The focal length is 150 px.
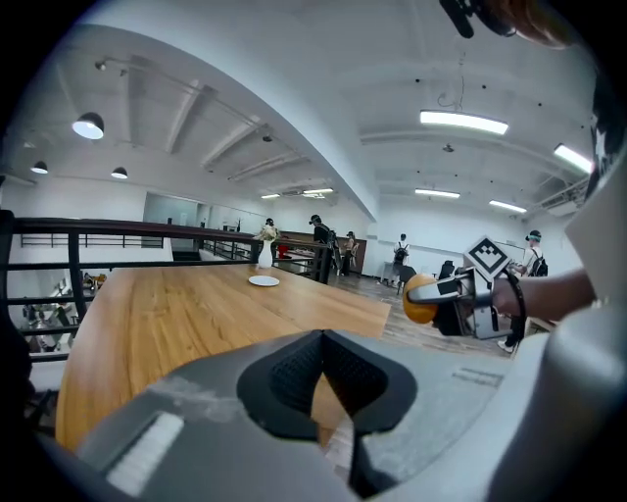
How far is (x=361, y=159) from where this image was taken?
3071mm

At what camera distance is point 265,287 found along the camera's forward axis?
663 mm

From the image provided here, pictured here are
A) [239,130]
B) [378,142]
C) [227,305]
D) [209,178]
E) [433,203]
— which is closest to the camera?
[227,305]

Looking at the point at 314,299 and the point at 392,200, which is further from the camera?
the point at 392,200

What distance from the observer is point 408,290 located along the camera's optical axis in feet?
0.746

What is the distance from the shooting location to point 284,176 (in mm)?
5312

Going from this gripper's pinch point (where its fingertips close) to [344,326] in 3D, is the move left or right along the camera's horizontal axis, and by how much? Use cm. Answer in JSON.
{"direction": "right", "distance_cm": 8.3}

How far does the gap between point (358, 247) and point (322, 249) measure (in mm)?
3447

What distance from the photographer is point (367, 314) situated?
0.552 m

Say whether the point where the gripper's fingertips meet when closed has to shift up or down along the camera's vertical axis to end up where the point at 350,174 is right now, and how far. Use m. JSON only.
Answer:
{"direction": "up", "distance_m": 1.576}

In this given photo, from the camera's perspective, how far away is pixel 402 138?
2.377 metres

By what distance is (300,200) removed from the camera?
20.639 ft

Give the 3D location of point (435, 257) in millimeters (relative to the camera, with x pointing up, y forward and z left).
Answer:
(-153, 4180, -4005)

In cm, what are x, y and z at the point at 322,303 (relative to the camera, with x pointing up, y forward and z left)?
(-21.3, 60.1, -2.9)

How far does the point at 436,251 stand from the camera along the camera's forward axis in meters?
4.168

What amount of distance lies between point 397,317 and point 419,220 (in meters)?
3.806

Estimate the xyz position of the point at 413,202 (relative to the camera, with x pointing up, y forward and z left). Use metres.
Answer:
(1.770, 4.499, -3.434)

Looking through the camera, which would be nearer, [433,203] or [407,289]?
[407,289]

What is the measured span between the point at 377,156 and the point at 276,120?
10.201ft

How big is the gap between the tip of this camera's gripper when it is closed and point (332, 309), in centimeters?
48.5

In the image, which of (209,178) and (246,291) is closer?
(246,291)

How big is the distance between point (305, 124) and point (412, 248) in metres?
4.858

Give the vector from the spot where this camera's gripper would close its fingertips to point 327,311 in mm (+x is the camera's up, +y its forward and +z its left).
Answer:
(-169, 430, -37)

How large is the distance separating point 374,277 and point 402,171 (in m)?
3.666

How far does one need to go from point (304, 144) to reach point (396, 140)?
228.5 centimetres

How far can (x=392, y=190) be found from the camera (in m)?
4.726

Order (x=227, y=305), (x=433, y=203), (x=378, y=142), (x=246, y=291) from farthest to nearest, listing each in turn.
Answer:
(x=433, y=203) > (x=378, y=142) > (x=246, y=291) > (x=227, y=305)
